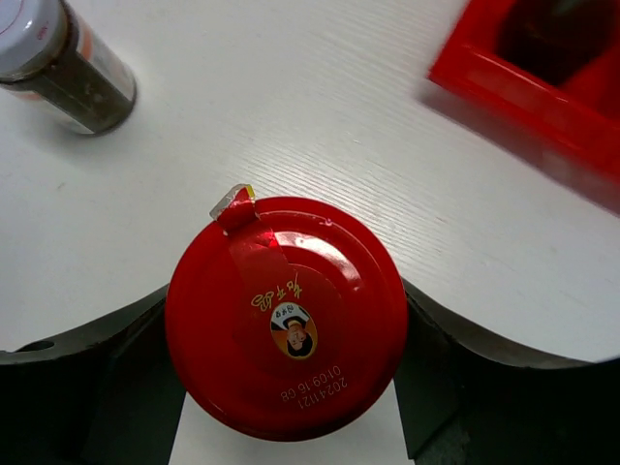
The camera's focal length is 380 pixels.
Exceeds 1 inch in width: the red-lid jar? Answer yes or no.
Yes

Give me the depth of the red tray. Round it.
9 inches

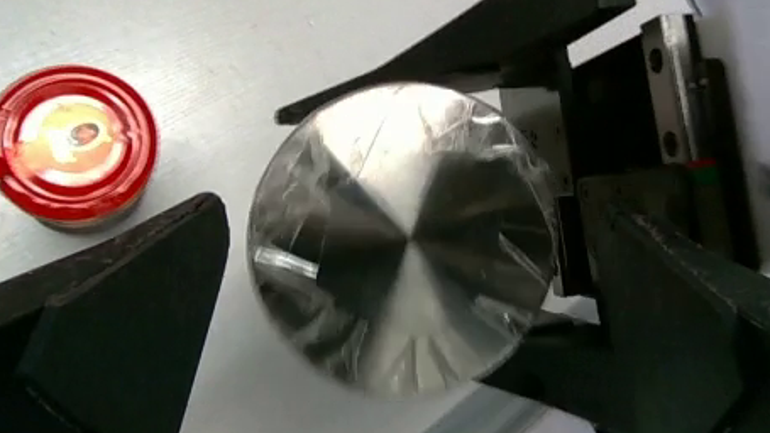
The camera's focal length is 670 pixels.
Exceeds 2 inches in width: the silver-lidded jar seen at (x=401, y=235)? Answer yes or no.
Yes

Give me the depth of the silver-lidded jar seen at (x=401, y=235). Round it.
6 inches

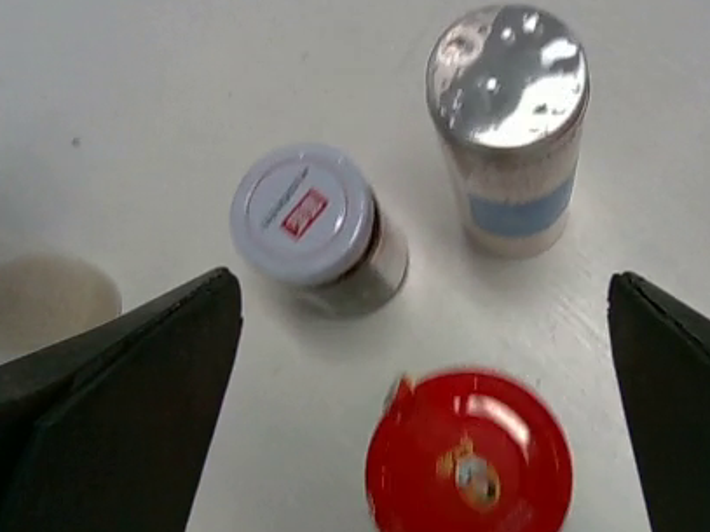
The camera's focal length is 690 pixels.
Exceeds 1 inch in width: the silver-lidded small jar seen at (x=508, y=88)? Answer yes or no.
Yes

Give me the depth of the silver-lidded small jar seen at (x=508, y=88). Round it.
9 inches

